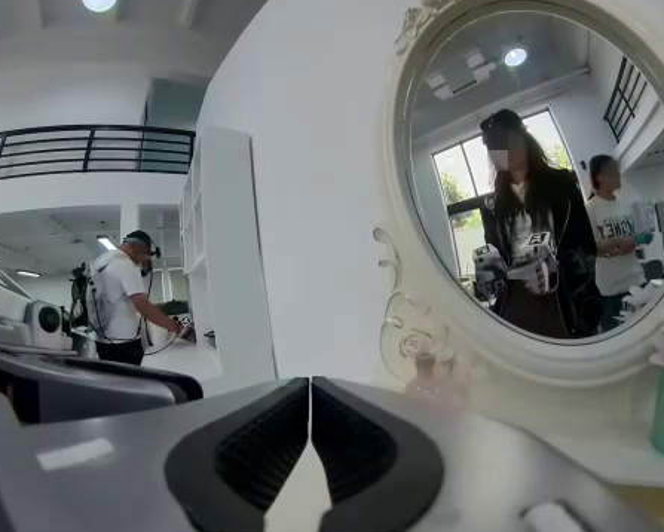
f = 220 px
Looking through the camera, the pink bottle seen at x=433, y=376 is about 35.0 centimeters away.
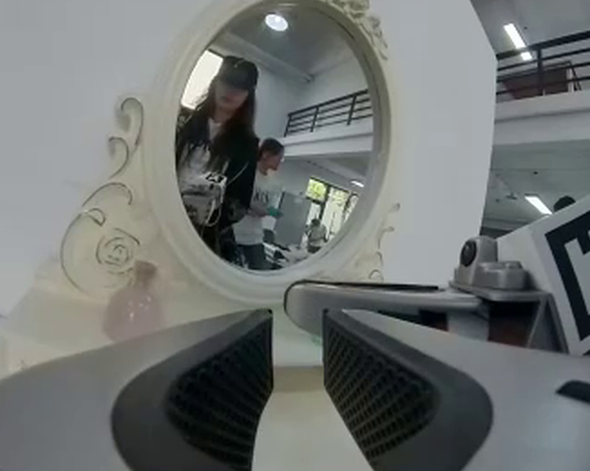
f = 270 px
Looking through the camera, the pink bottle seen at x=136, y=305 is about 40.2 centimeters away.
